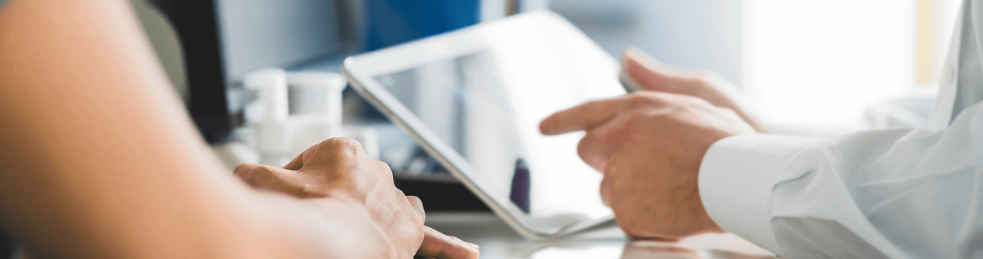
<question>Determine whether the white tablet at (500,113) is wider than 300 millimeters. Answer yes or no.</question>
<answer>No.</answer>
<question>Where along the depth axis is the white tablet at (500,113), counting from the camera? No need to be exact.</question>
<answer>57 centimeters or so.</answer>
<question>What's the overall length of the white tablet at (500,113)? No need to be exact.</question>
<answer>Looks like 22 centimeters.</answer>
